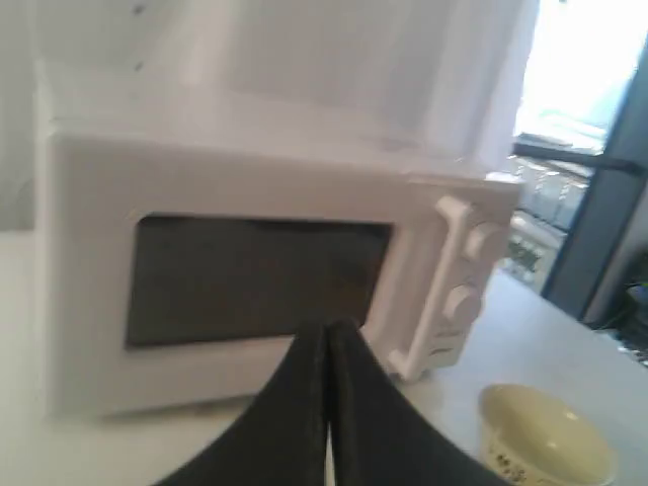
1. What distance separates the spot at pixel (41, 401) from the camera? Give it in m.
Somewhere near 0.353 meters.
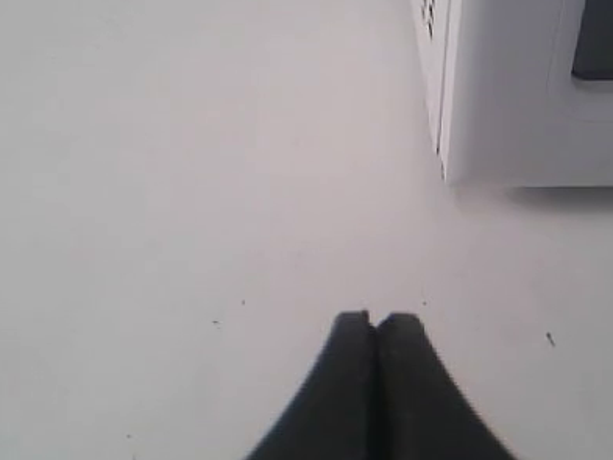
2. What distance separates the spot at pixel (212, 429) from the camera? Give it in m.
Somewhere near 0.288 meters.
